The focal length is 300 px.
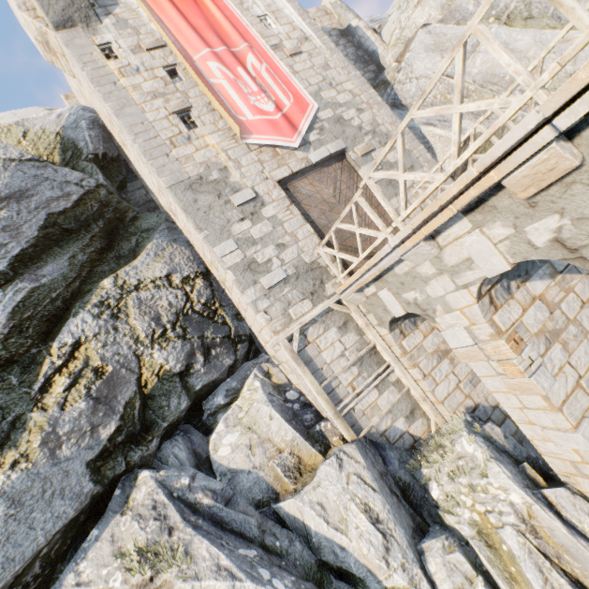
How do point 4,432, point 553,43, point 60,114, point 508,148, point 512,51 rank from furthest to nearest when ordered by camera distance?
point 512,51 → point 60,114 → point 4,432 → point 553,43 → point 508,148

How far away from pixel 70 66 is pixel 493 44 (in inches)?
521

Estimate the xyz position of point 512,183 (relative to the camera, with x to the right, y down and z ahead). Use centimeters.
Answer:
(264, -135, 361)

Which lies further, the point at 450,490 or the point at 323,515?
the point at 450,490

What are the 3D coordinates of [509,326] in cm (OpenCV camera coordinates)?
(390, 57, 541)

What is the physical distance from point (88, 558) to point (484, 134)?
31.5 feet

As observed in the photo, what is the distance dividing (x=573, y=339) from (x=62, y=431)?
10.4m

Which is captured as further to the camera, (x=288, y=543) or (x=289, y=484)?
(x=289, y=484)

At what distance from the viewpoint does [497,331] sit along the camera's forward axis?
5.32 metres

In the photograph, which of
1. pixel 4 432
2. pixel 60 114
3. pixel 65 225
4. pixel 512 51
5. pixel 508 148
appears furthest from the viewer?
pixel 512 51

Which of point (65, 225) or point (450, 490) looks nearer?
point (450, 490)

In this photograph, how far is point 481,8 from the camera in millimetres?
2970

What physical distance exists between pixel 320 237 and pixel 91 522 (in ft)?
30.2

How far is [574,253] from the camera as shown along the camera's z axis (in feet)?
12.1

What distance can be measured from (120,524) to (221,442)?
2467 millimetres

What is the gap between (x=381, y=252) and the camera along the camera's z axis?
6.10m

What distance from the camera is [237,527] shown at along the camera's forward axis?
603cm

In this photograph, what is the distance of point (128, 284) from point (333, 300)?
5908 mm

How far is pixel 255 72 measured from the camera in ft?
34.8

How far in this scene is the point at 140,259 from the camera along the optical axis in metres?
9.13

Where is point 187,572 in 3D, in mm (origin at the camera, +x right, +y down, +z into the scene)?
(-1812, 4725, 5128)

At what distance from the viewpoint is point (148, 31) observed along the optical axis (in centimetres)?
1024

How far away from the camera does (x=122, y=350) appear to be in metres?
7.75
